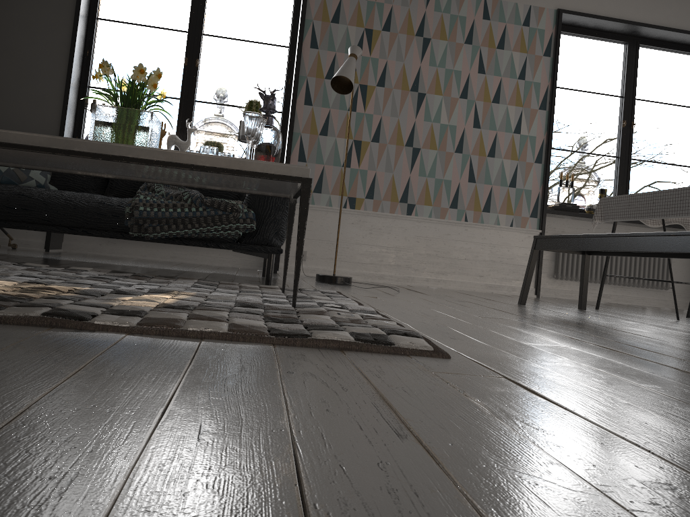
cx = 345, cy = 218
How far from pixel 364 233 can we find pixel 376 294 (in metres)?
1.59

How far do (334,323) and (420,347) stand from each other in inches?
11.6

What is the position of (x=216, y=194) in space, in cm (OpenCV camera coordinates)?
(-81, -15, 378)

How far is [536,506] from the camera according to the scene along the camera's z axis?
565 millimetres

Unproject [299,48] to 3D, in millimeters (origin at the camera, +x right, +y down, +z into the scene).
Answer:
(-384, -1432, 5028)

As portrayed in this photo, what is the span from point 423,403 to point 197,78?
4.65 meters

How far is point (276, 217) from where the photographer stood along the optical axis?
333cm

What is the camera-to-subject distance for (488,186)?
5.27 m

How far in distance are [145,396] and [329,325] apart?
802 millimetres

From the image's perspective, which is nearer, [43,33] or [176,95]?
[43,33]

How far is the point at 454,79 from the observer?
17.3 ft

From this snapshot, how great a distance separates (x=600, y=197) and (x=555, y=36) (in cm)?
153

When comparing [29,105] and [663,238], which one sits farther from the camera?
[29,105]

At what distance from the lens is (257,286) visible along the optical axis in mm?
2903

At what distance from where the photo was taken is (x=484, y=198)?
5.26 meters

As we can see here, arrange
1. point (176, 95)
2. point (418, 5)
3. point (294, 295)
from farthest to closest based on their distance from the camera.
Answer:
point (176, 95) > point (418, 5) > point (294, 295)

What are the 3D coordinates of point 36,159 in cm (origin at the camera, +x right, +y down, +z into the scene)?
(-115, -22, 223)

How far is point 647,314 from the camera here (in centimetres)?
420

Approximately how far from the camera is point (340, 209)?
4.25 m

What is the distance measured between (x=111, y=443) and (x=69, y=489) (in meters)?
0.12

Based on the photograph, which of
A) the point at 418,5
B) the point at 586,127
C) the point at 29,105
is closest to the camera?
the point at 29,105

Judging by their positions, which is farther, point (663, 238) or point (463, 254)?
point (463, 254)

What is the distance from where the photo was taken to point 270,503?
516mm
